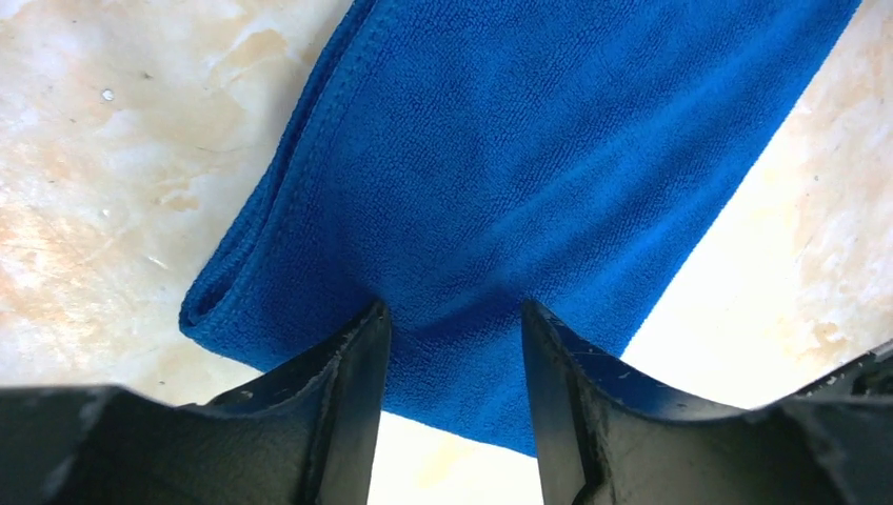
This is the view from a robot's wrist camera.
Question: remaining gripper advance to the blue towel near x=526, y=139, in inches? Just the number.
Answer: 1.5

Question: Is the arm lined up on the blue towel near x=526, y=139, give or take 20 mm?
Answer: no

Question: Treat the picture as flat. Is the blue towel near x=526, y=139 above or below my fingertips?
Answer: above

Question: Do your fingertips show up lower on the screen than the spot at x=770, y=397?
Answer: no

